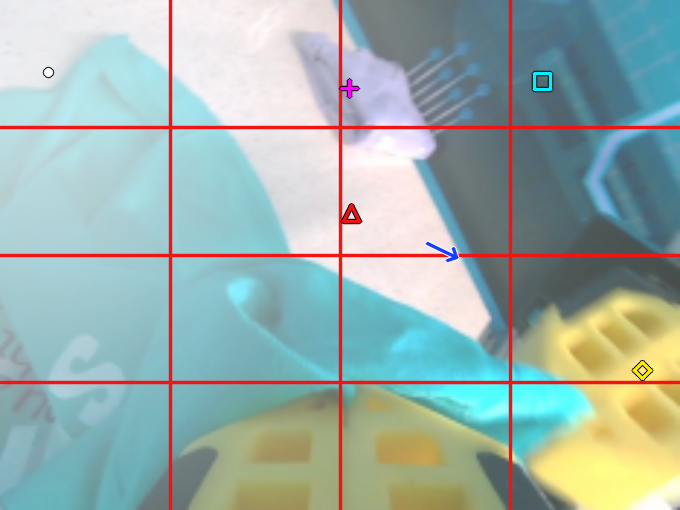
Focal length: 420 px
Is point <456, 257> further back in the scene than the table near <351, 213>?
yes
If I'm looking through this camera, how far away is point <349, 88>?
51.3 cm
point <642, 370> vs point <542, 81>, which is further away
point <542, 81>
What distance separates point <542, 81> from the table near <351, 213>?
35.5 cm
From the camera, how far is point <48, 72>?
30.0 cm
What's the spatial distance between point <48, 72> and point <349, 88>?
31.9 cm
